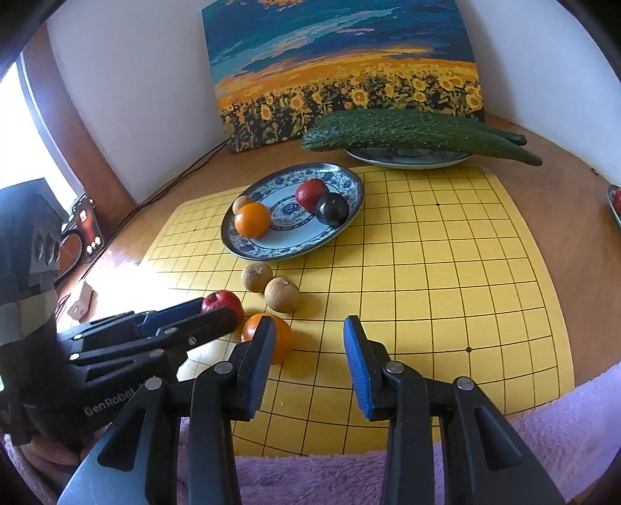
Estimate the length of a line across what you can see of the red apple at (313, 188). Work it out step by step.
True size ≈ 3.0 cm
Edge pixels: (301, 206), (320, 179)
Size in pixels = √((320 − 301)² + (206 − 179)²) = 33 px
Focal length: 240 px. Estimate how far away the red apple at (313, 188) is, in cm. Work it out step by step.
Distance = focal length × true size ÷ size in pixels = 240 × 3.0 ÷ 33 = 21.8 cm
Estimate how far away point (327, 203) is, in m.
0.189
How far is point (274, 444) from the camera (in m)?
0.111
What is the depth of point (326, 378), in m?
0.132
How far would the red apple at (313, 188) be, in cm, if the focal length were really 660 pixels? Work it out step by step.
Distance = focal length × true size ÷ size in pixels = 660 × 3.0 ÷ 33 = 60.0 cm
